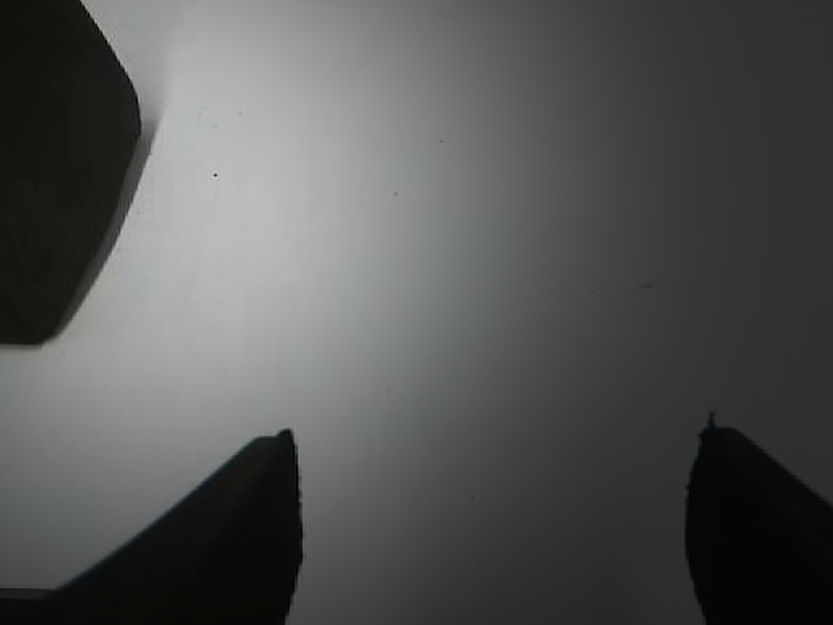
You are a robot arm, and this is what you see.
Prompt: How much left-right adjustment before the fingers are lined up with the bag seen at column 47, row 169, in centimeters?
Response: With respect to the gripper tips, the lateral displacement of the bag seen at column 47, row 169 is 19.7 cm left.

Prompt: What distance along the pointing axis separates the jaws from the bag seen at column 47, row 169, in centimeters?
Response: For the fingertips to be even with the bag seen at column 47, row 169, the arm must advance 25.9 cm.

